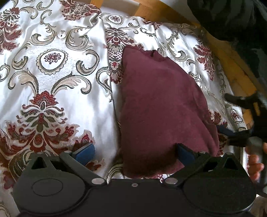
Which is further into the scene, the surface at <71, 37> or the floral satin bedspread seen at <50, 80>?
Answer:
surface at <71, 37>
Estimate the distance between the camera and the surface at <101, 50>. Use cm.
Answer:
24.0
What depth would a depth sensor at the camera report for the surface at <94, 161>, in cm?
Answer:
14.5
Is the separation between the surface at <53, 109> and the camera under 6 cm?
Answer:
No
What distance separates the surface at <173, 167> from the camera, in cm?
Answer:
14.3
What's the distance to the glossy white bedcover seen at <63, 93> from the camera position, in cm?
Answer:
17.6
